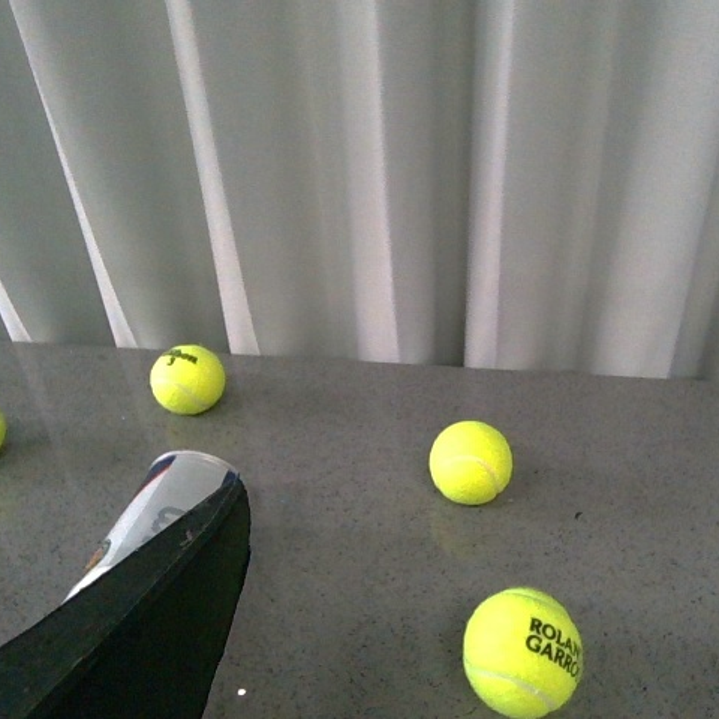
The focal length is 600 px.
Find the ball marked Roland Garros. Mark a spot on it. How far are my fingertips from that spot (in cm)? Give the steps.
Where the fingertips would meet: pixel (486, 500), depth ≈ 10.0 cm
Ball marked Roland Garros: pixel (525, 652), depth ≈ 30.3 cm
Ahead = object depth - fingertip depth = 30.3 - 10.0 = 20.3 cm
Right of the fingertips ≈ 3.6 cm
Down from the fingertips ≈ 12.3 cm
Distance = √(ahead² + right² + down²) = √(20.3² + 3.6² + 12.3²) = 24.0 cm
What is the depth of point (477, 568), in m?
0.432
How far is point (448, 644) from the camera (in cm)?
37.7
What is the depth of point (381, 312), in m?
0.658
